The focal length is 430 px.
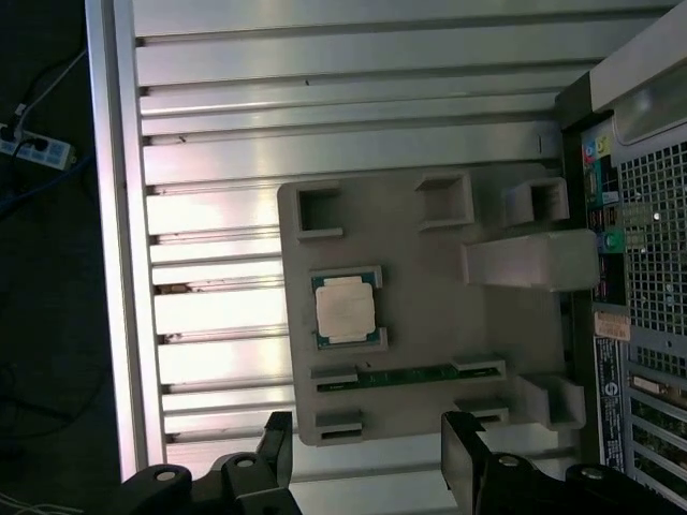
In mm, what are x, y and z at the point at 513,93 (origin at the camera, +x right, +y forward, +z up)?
(141, 346, 139)

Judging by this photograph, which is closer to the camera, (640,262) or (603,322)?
(640,262)

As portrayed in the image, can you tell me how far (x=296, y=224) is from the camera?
0.970ft

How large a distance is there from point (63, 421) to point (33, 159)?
0.71 meters

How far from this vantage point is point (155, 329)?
1.112ft

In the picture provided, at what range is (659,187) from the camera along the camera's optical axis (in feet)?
0.84

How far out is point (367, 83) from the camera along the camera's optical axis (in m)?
0.34

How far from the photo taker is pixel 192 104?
339mm

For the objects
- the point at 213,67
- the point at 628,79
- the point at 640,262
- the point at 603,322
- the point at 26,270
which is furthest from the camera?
the point at 26,270

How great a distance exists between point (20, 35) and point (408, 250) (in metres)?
1.38

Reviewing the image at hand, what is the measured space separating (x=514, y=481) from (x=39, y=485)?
1468mm

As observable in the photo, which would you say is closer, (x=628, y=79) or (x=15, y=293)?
(x=628, y=79)

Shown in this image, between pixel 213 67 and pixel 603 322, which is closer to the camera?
pixel 603 322

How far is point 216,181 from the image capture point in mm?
339

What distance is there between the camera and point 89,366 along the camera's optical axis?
114.2 centimetres

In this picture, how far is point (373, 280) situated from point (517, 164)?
0.493 ft

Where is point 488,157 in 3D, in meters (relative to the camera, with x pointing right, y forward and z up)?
(0.119, 0.343, 0.086)

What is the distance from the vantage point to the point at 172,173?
0.34 meters

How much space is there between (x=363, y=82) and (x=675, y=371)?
0.970 ft

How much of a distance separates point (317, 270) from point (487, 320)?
0.463 ft

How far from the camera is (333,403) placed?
1.094ft

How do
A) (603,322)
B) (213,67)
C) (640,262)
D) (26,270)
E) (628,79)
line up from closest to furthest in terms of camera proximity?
1. (628,79)
2. (640,262)
3. (603,322)
4. (213,67)
5. (26,270)

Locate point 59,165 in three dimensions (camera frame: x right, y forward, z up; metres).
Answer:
(-0.755, 1.127, 0.263)
